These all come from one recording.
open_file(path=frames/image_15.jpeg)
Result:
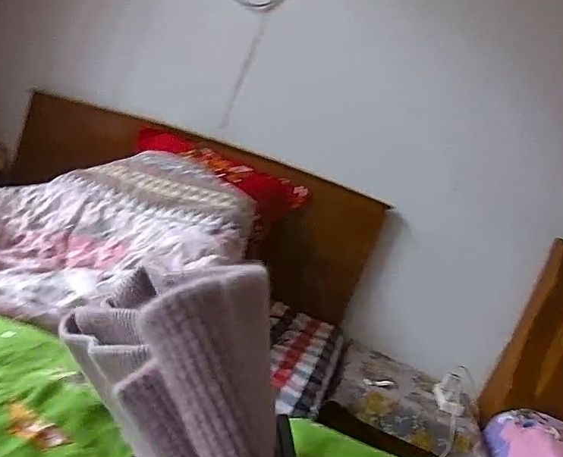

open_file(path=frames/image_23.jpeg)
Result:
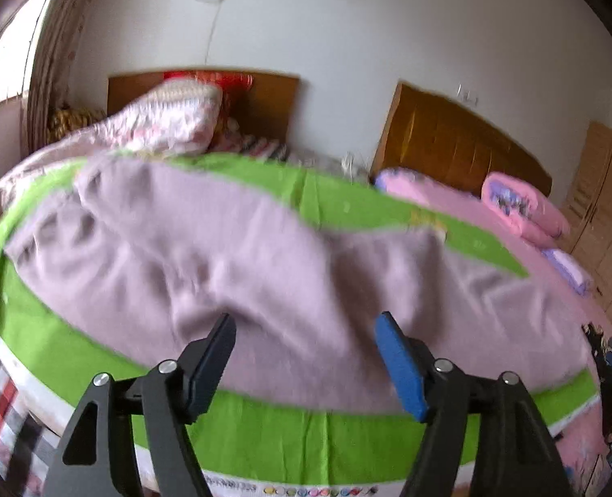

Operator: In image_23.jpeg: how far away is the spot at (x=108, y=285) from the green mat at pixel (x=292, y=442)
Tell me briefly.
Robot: Roughly 0.17 metres in a straight line.
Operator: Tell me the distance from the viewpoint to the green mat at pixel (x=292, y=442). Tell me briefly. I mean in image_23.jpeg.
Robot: 0.11 metres, roughly.
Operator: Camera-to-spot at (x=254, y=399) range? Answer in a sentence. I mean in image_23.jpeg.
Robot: That's 0.13 metres.
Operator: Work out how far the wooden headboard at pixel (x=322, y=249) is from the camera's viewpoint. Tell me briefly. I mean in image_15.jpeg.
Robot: Maybe 1.57 metres.
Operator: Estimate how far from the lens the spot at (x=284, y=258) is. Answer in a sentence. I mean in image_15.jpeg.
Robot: The depth is 1.58 metres.
